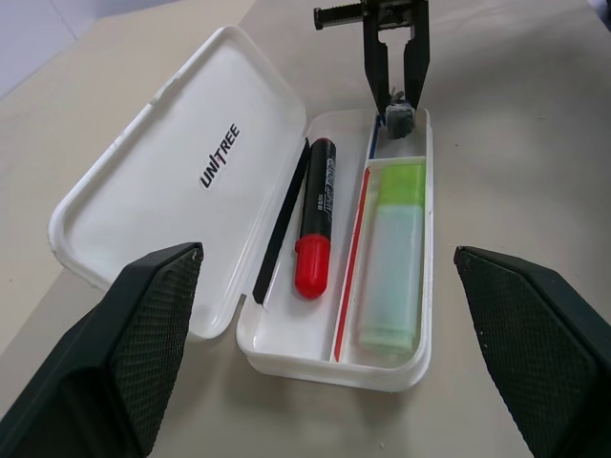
pixel (x=565, y=317) depth (from camera): 62 millimeters
depth to pixel (x=287, y=401): 172 millimeters
pixel (x=294, y=294)-pixel (x=296, y=402) closer to camera: Pixel (x=296, y=402)
pixel (x=223, y=361) observed depth: 193 millimeters
pixel (x=565, y=317)–pixel (x=287, y=401) distance: 136 millimeters
depth to pixel (x=15, y=157): 449 millimeters
distance camera to pixel (x=392, y=363): 169 millimeters
